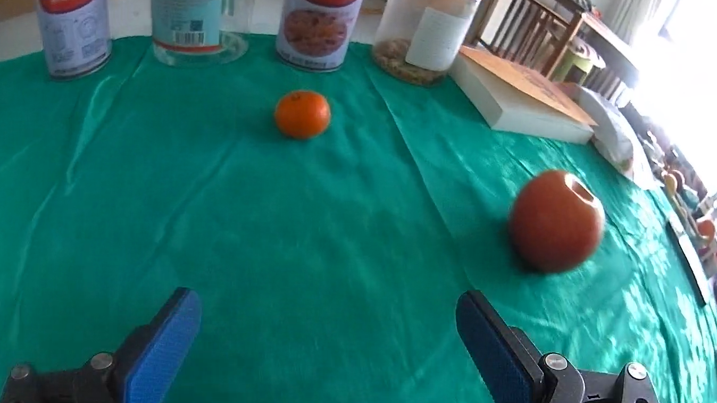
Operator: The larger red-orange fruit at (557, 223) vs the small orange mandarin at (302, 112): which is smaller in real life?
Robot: The small orange mandarin
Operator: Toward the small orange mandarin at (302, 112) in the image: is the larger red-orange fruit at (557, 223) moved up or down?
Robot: Up
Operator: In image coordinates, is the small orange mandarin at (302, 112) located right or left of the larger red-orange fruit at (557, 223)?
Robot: Left
